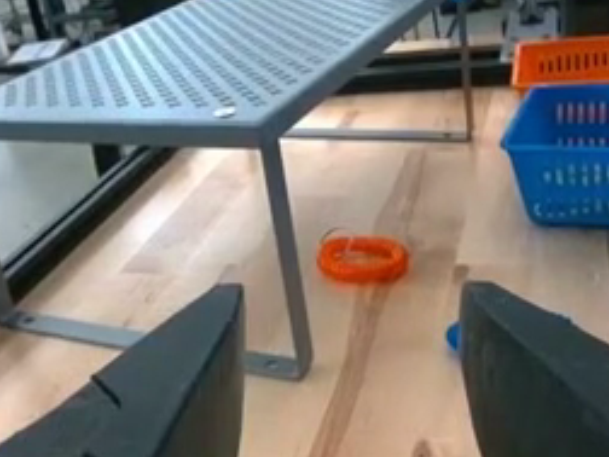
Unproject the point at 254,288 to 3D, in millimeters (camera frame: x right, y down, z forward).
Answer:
(-30, 36, 476)

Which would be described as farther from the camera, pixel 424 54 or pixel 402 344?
pixel 424 54

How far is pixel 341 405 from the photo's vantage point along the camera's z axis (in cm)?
37.0

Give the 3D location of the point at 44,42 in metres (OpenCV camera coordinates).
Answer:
(-1.448, -1.036, 4.253)

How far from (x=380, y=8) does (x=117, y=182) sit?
0.259 m

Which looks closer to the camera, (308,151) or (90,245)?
(90,245)

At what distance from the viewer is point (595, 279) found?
429mm

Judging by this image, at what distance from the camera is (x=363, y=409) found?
366 millimetres

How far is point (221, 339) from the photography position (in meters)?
0.087

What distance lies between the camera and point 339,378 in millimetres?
389

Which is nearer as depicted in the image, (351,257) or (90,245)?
(351,257)

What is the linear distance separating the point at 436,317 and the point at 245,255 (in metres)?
0.148

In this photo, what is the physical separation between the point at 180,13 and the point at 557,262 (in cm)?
33.0

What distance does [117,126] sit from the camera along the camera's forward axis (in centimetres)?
36.5

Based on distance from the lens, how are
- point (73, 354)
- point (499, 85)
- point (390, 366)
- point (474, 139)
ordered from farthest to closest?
point (499, 85) > point (474, 139) > point (73, 354) > point (390, 366)

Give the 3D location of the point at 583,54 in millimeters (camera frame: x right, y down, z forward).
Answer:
(228, -143, 637)

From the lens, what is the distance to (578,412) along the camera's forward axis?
74 millimetres

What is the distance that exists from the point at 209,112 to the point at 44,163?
3036mm

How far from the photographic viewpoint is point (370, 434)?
0.351 metres

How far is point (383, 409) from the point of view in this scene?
1.197ft

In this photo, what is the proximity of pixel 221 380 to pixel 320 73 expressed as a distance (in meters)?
0.310

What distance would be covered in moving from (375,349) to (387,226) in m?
0.134

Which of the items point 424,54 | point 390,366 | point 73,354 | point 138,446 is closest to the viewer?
point 138,446
